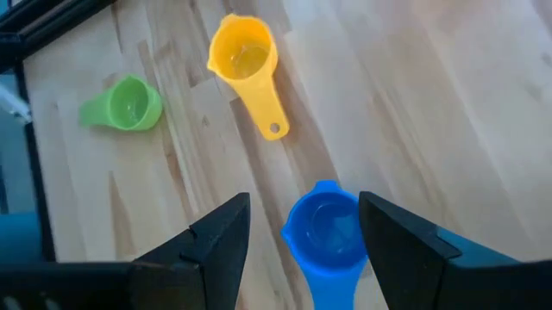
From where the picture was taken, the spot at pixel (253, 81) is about 28.3 cm away.
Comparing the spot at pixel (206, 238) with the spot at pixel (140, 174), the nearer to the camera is the spot at pixel (206, 238).
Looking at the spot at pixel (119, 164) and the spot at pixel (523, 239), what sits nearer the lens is the spot at pixel (523, 239).
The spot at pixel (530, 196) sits 24.2 cm from the camera.
